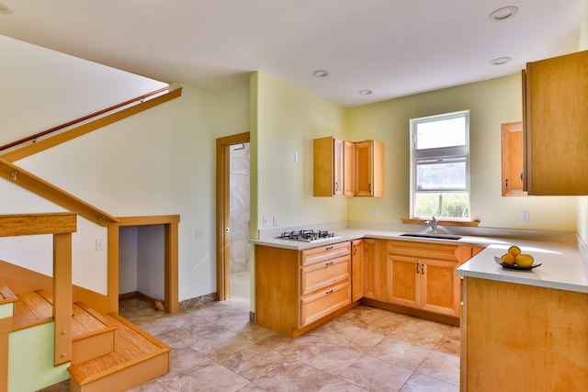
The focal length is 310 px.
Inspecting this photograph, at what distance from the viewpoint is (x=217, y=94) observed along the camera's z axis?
4184mm

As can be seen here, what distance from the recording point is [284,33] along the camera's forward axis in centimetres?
259

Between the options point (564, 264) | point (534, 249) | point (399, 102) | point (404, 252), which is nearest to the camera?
point (564, 264)

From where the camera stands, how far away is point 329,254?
333 cm

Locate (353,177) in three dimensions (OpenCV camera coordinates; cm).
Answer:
(81, -25, 427)

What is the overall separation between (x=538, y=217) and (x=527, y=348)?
2.10m

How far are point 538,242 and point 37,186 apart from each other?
470 cm

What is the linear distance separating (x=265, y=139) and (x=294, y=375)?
2.28 metres

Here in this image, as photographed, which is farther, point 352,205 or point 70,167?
point 352,205

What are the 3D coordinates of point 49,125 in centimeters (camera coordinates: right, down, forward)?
(-295, -85, 376)

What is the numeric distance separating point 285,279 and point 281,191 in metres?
1.04

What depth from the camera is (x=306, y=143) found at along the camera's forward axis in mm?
3996

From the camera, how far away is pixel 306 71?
3.36 metres

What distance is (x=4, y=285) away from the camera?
243 centimetres

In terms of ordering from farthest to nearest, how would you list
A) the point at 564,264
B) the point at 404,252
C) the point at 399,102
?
the point at 399,102 > the point at 404,252 > the point at 564,264

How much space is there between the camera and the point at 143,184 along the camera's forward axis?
11.6 feet

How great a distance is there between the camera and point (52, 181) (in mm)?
2939

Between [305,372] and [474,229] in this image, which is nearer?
[305,372]

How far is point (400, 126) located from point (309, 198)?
1.61 metres

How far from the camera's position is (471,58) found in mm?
3039

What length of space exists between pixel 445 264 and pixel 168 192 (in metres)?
3.20

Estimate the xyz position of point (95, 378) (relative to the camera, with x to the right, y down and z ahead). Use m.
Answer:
(-1.35, 1.24, 2.12)

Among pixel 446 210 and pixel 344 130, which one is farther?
pixel 344 130
